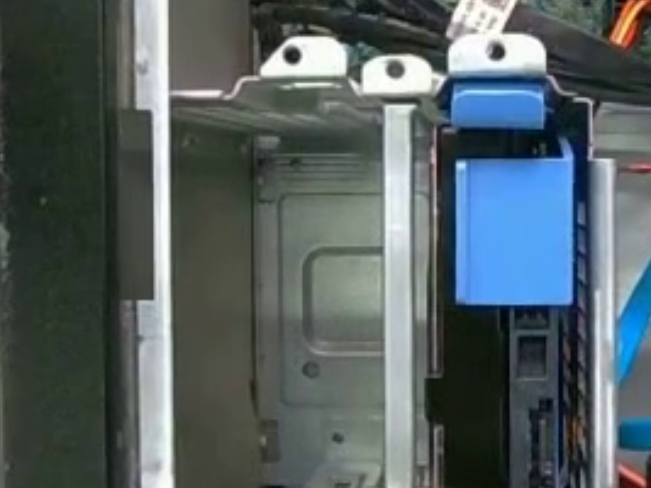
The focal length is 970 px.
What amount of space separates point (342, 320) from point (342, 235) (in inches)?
1.14

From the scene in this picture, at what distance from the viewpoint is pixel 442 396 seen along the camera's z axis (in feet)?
0.59

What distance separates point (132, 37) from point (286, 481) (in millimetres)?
204

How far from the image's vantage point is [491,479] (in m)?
0.18

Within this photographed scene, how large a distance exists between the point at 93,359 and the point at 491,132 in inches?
3.03

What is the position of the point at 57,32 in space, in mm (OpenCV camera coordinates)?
(-43, -34, 165)

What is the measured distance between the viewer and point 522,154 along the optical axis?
0.17 m

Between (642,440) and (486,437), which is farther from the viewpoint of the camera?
(642,440)

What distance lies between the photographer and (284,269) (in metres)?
0.34

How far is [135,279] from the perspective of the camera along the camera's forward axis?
17.1 centimetres

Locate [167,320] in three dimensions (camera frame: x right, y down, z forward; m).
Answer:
(-0.026, 0.013, 0.172)

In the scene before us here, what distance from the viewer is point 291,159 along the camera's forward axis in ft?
1.09

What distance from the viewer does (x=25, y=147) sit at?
0.546 ft

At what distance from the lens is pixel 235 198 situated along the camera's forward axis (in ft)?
1.01

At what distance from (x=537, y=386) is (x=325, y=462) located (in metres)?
0.17

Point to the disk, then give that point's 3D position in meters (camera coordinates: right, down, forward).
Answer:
[513, 223], at (0.033, -0.004, 0.170)

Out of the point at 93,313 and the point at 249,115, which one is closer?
the point at 93,313
